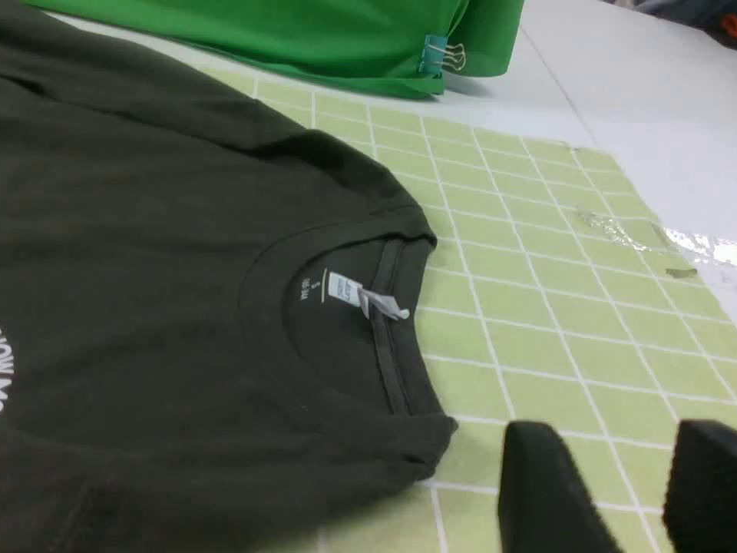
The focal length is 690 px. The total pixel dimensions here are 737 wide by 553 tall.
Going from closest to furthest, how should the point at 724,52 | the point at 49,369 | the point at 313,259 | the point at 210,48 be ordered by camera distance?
the point at 49,369, the point at 313,259, the point at 210,48, the point at 724,52

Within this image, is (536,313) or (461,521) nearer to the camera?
(461,521)

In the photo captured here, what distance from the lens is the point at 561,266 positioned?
41.0 cm

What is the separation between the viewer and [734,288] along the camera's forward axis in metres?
0.439

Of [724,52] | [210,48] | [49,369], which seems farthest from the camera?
[724,52]

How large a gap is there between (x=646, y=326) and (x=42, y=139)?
1.103 ft

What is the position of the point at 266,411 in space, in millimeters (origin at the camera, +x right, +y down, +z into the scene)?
(-39, 52, 267)

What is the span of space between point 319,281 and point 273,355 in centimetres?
5.7

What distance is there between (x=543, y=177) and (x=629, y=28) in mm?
454

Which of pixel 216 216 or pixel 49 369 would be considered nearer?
pixel 49 369

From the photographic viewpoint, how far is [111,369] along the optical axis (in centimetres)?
26.2

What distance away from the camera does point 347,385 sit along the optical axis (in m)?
0.287

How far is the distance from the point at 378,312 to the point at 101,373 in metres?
0.123

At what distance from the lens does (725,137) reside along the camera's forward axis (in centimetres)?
63.5

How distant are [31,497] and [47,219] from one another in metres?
0.151

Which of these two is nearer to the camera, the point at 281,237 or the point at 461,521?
the point at 461,521

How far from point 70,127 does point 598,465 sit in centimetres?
31.4

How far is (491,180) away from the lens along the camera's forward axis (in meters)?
0.476

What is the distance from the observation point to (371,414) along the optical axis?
0.907 feet

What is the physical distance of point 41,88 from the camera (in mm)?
400

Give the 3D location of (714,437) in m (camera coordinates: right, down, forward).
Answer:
(0.049, 0.023, 0.099)

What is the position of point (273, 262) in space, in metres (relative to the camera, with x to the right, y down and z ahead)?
(-0.046, -0.007, 0.339)

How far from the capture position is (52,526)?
20.2 centimetres
